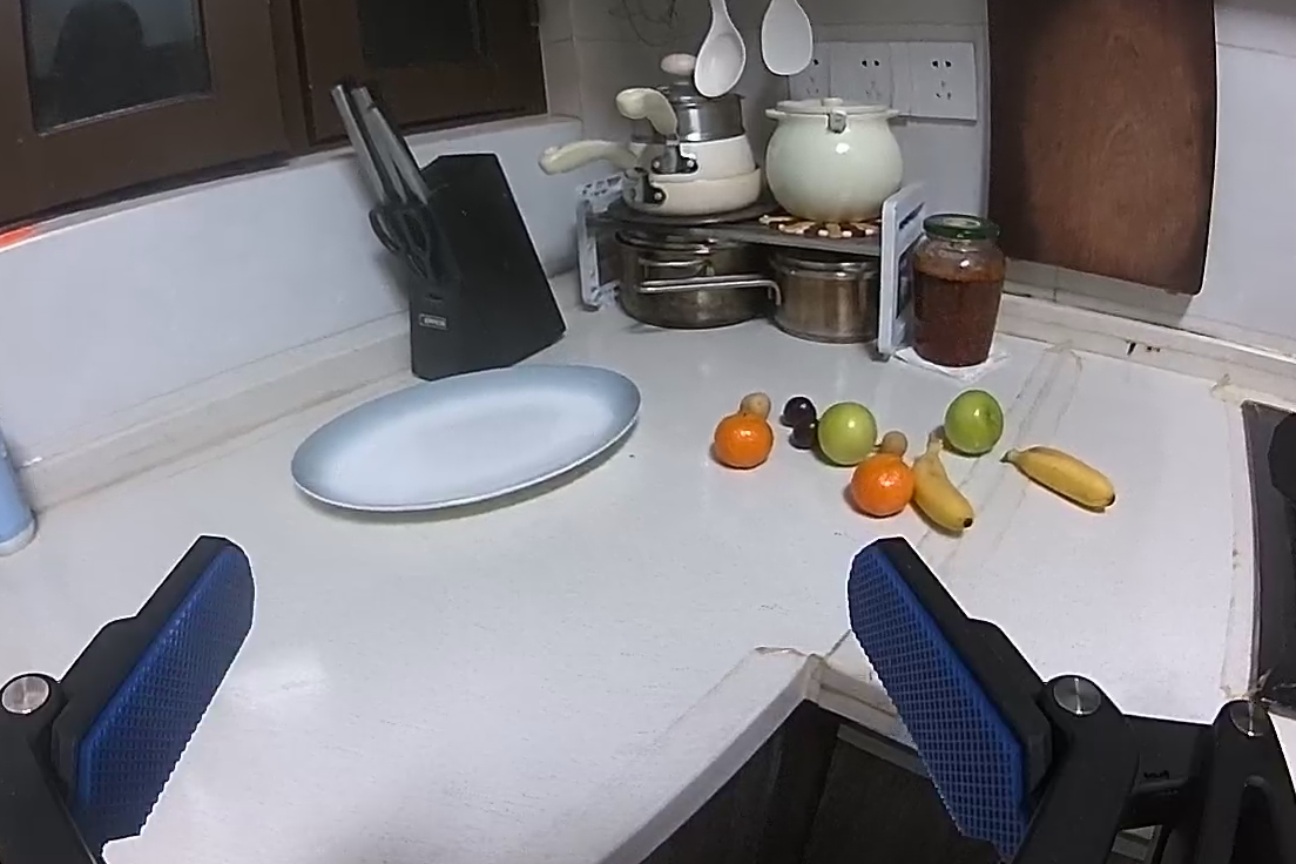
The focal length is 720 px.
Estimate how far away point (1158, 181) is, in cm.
52.6
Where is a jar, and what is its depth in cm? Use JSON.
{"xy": [959, 263], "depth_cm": 62.6}
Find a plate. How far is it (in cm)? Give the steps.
Position in the image: (477, 438)
Edge pixels: (293, 474), (639, 405)
Apparent size = √((639 − 293)² + (474 − 405)²) = 353 px
Actual size ≈ 30.5 cm
Distance from the camera = focal length × actual size ÷ apparent size = 720 × 30.5 ÷ 353 = 62.2 cm
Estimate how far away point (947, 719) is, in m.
0.073
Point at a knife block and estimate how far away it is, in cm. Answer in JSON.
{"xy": [490, 316], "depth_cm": 75.7}
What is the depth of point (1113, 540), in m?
0.374
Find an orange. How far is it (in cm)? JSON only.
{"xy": [882, 480], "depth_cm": 45.5}
